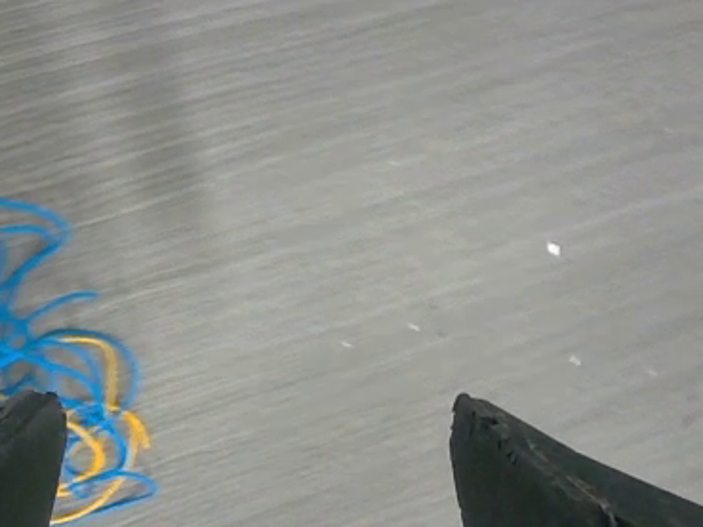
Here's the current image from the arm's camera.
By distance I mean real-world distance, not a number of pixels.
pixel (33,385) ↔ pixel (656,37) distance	0.33 meters.
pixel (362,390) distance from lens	0.36 meters.
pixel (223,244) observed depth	0.32 meters.
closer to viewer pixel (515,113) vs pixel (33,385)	Pixel (33,385).
